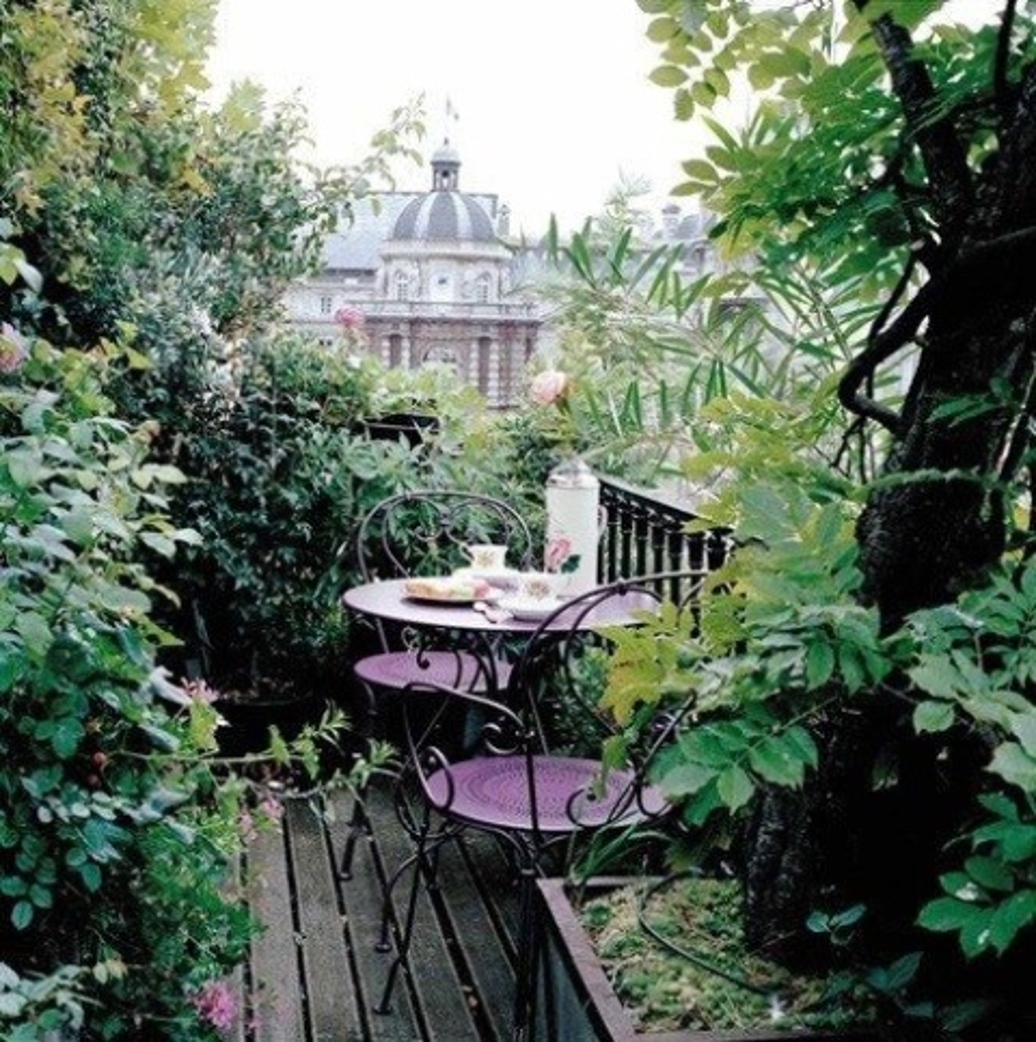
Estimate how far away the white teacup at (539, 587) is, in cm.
318.2
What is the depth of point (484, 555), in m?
3.53
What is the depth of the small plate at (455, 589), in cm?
327.0
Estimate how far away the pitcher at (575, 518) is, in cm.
317.8
